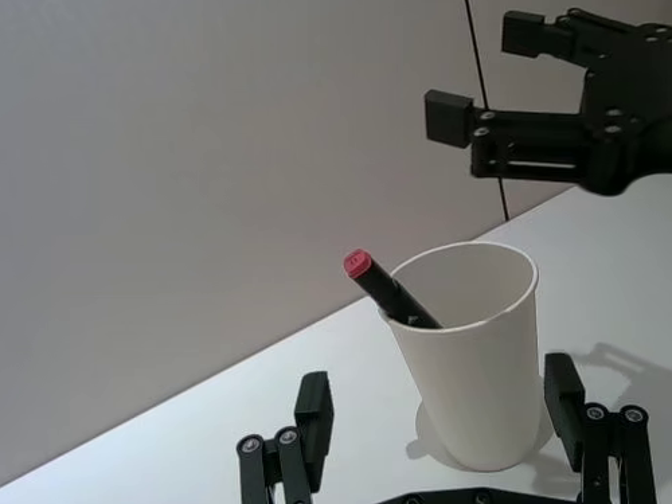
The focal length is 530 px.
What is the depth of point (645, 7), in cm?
60.7
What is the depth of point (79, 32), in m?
0.34
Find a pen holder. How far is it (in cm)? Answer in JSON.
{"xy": [475, 367], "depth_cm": 25.2}
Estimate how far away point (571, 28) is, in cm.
23.2
